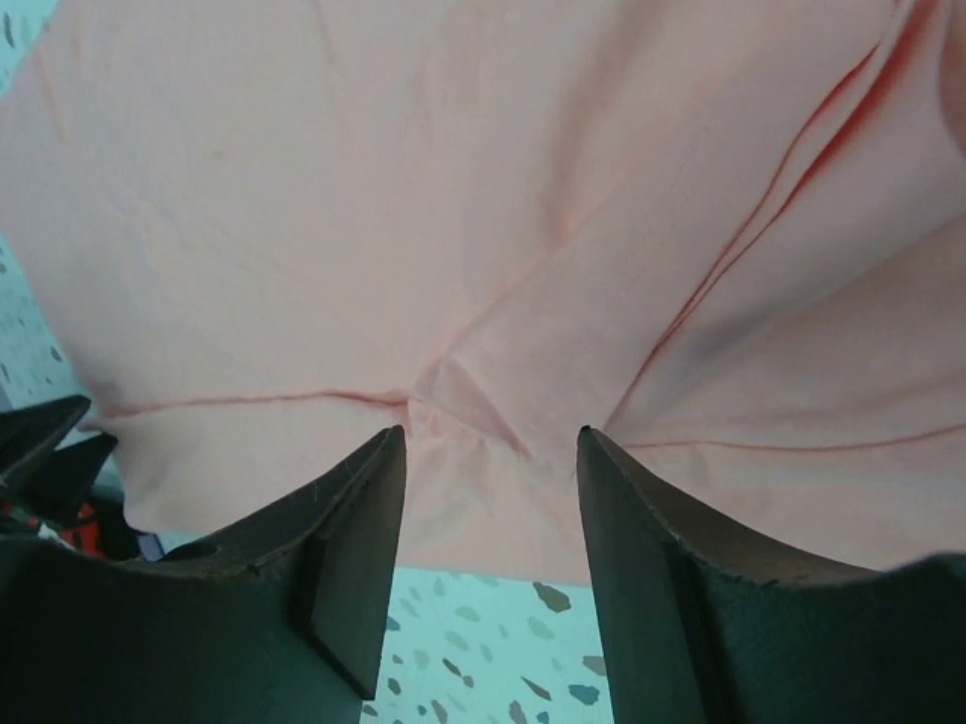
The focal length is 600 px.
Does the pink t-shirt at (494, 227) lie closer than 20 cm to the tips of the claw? Yes.
